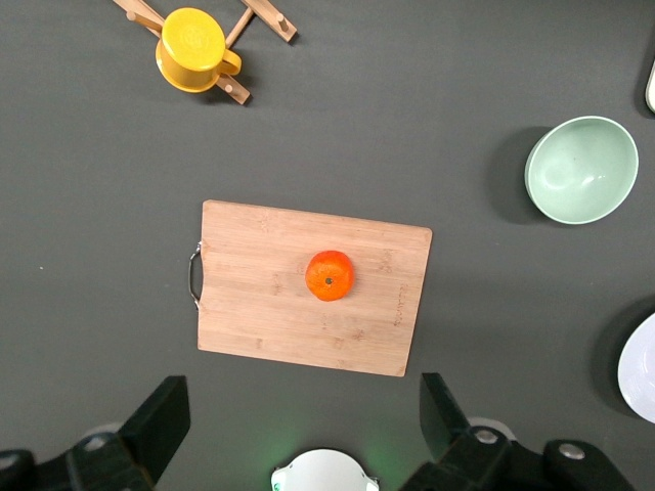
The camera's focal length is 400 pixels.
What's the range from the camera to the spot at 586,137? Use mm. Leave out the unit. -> 520
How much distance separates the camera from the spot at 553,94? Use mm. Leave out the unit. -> 526
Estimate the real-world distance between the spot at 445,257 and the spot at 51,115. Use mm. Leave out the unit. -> 603
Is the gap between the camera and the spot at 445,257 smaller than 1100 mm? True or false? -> True
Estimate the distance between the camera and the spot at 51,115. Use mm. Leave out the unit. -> 559
